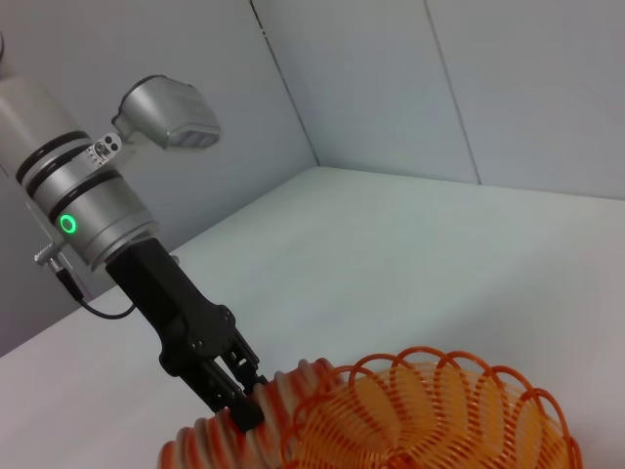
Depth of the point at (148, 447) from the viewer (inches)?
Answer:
18.6 in
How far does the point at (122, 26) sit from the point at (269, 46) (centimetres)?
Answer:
21.5 cm
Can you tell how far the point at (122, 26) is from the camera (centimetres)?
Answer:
81.8 cm
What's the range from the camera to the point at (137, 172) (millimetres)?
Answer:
864 mm
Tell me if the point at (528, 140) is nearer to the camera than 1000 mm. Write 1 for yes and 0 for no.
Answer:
1
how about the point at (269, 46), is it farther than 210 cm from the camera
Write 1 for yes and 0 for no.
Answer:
0
